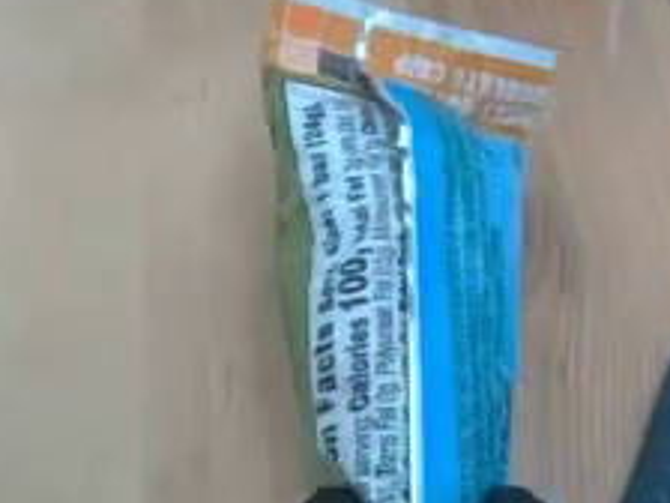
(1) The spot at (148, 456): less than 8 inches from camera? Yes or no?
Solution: yes
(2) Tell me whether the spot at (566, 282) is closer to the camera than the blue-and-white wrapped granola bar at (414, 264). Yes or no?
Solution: no
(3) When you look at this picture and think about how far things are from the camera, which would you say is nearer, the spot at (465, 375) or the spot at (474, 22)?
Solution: the spot at (465, 375)
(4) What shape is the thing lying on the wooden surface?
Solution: It is long and narrow, roughly rectangular with a flat crimped end.
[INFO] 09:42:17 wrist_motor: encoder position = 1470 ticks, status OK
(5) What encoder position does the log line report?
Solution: 1470 ticks
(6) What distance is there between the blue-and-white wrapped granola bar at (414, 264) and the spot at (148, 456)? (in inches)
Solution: approx. 1.9 inches
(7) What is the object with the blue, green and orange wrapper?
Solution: A wrapped snack bar
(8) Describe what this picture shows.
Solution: A snack bar in a shiny wrapper lies on a light wooden surface with its nutrition label showing, and dark gripper tips are at the bottom edge.
